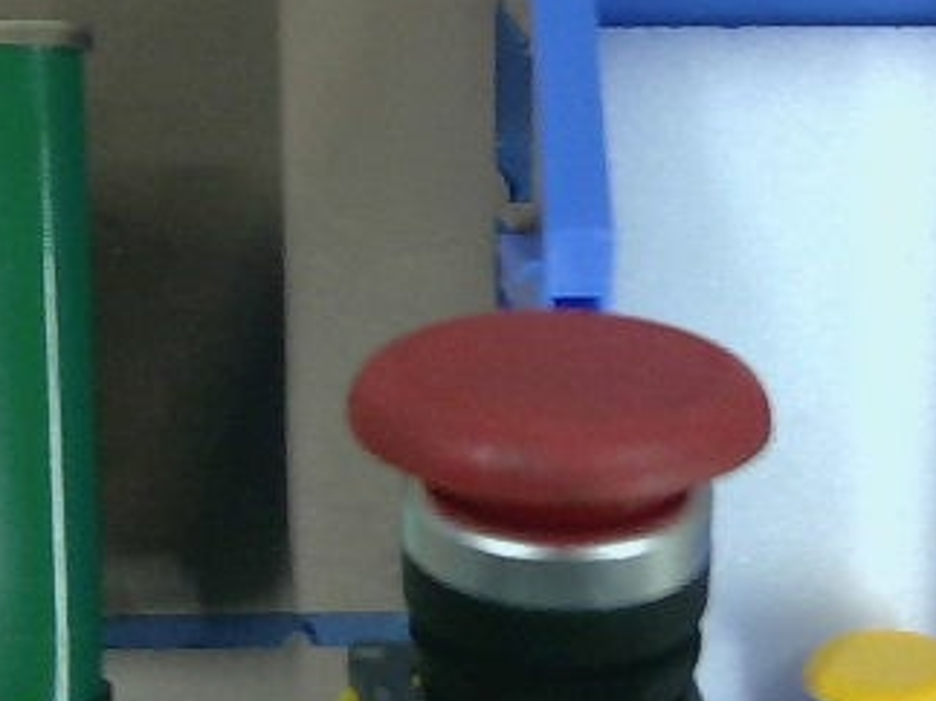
Operator: The red button at [552, 424] and the yellow button at [891, 679]: which one is nearer to the camera?
(A) the yellow button
(B) the red button
Robot: B
Operator: Planning a pinch grasp on the red button at [552, 424]: how wide is it?
(A) 7 centimeters
(B) 11 centimeters
(C) 4 centimeters
(D) 18 centimeters
Robot: C
Operator: dist the yellow button at [891, 679] to the red button at [552, 424]?
(A) 16 centimeters
(B) 23 centimeters
(C) 11 centimeters
(D) 33 centimeters
Robot: B
